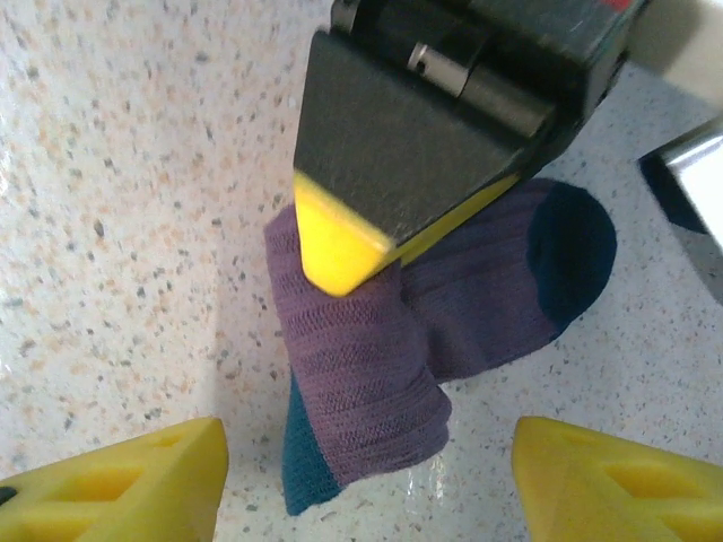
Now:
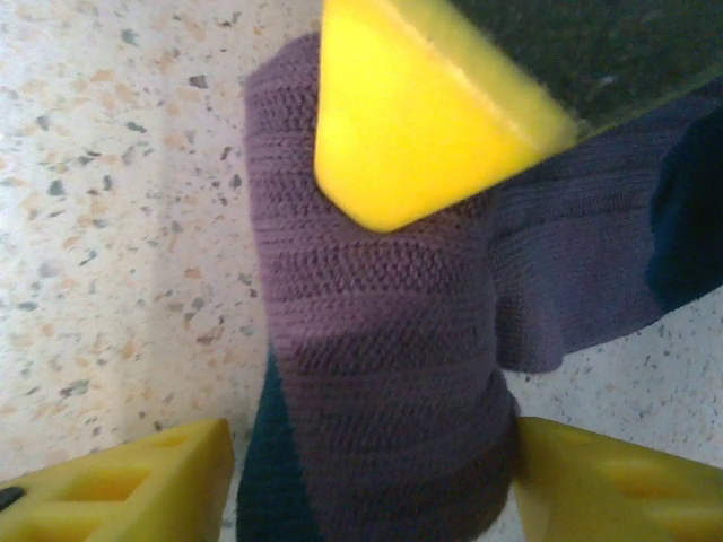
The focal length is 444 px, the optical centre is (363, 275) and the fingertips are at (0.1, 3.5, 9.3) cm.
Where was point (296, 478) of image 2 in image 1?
[309, 433]
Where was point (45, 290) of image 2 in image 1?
[136, 352]
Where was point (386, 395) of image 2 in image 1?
[349, 378]
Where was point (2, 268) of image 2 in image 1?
[112, 340]
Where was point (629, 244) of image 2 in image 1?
[518, 286]
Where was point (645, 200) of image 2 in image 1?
[522, 256]
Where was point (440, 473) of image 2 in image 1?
[383, 419]
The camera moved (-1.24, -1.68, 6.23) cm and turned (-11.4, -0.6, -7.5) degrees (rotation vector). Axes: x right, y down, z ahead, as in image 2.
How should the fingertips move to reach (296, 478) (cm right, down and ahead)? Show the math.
In image 1: (309, 433)
Lens distortion: small
Corrected for the turn = (309, 433) rotated by (11.4, 0.6, 7.5) degrees = (303, 331)
Parallax in y = 331 - 478 = -147 px
Pixels from centre = 331 - 275 = 56 px
Depth = (focal length * move down - pixels from centre * move ahead) / parallax = (444 * (-1.68) - 56 * 6.23) / (-147) = (-745.92 - 348.88) / (-147) = -1094.8 / (-147) = 7.4 cm
Right of the camera = (x - centre x) * depth / focal length = (296 - 363) * 7.4 / 444 = -1.1 cm
Down from the camera = (y - centre y) * depth / focal length = (478 - 275) * 7.4 / 444 = 3.4 cm
Offset = (right, down, depth) - fingertips = (-1.1, 3.4, 7.4) - (0.1, 3.5, 9.3) = (-1.2, -0.1, -1.9) cm
Between the fingers? yes
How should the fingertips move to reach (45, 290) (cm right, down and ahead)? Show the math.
In image 1: (136, 352)
Lens distortion: small
Corrected for the turn = (136, 352) rotated by (11.4, 0.6, 7.5) degrees = (141, 234)
Parallax in x = 141 - 45 = 96 px
Pixels from centre = 141 - 363 = -222 px
Depth = (focal length * move right - pixels from centre * move ahead) / parallax = (444 * (-1.24) - (-222) * 6.23) / 96 = (-550.56 - (-1383.06)) / 96 = 832.5 / 96 = 8.7 cm
Right of the camera = (x - centre x) * depth / focal length = (45 - 363) * 8.7 / 444 = -6.2 cm
Down from the camera = (y - centre y) * depth / focal length = (290 - 275) * 8.7 / 444 = 0.3 cm
Offset = (right, down, depth) - fingertips = (-6.2, 0.3, 8.7) - (0.1, 3.5, 9.3) = (-6.3, -3.2, -0.6) cm
Between the fingers? no
